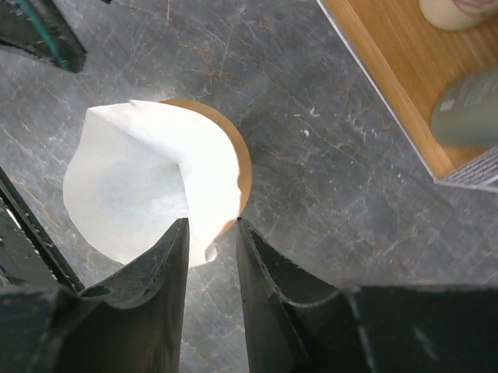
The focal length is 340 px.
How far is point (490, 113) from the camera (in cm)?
26.7
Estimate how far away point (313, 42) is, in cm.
38.3
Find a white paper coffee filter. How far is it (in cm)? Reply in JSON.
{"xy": [117, 200], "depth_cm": 20.0}
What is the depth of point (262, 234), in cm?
41.5
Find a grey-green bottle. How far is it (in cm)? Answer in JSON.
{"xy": [491, 108], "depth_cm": 26.7}
